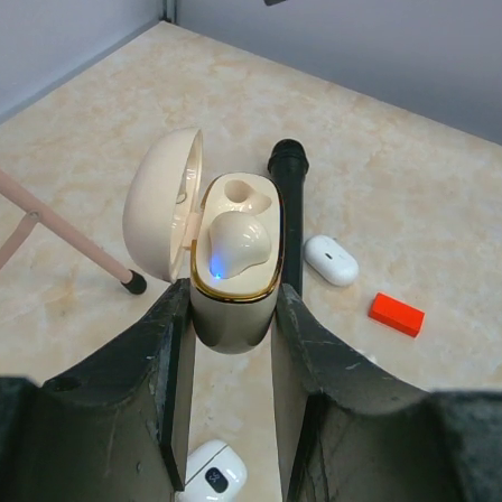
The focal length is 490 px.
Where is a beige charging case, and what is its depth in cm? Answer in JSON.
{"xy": [168, 222], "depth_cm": 10.7}
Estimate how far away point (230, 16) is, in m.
0.87
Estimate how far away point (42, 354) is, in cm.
43.8
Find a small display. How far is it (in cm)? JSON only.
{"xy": [214, 476], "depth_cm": 36.2}
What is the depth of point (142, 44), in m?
0.81
